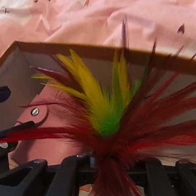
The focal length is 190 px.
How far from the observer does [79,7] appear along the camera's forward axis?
0.389 meters

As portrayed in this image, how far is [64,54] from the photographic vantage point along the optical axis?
0.587 feet

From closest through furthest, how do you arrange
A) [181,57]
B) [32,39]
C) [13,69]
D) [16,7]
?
[181,57], [13,69], [32,39], [16,7]

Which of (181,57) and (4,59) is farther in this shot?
(4,59)

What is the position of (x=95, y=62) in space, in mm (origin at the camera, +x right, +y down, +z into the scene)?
(-2, -31, 170)

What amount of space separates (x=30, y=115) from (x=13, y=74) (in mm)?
52

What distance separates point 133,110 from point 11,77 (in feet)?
0.493

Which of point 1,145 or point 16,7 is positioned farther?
point 16,7

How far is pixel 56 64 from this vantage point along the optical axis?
199 millimetres

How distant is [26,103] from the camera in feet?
0.766

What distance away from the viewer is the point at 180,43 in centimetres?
24.2

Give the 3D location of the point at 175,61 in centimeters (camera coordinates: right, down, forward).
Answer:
(5.5, -2.6, 13.1)

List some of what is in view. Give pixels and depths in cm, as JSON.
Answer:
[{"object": "feather shuttlecock", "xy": [112, 118], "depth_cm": 12.2}]

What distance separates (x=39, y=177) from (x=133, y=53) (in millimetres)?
106

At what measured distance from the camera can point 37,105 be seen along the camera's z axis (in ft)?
0.675

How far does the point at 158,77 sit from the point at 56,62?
0.108 m

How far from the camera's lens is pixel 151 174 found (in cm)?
7.8

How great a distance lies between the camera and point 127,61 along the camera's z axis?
14.7 centimetres
